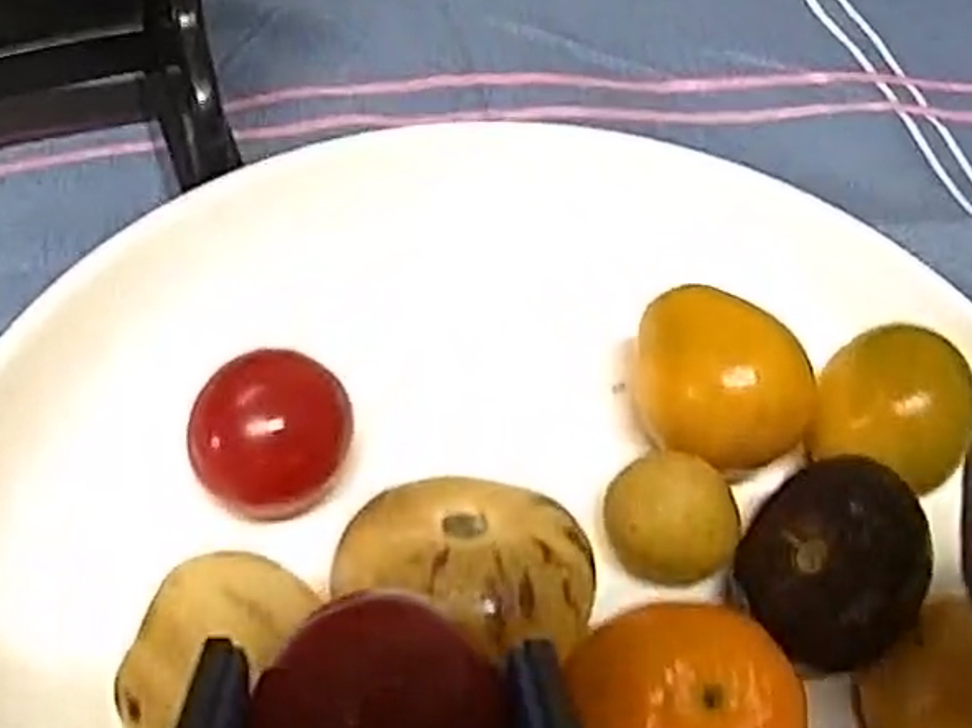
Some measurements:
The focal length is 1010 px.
Q: Farther one, the red round fruit near (267, 420) or the white plate?
A: white plate
Q: Verify: width of the red round fruit near (267, 420) > 1.7 inches?
A: no
Q: how far the red round fruit near (267, 420) from the white plate near (468, 279)
[inches] Just the number.
A: 2.6
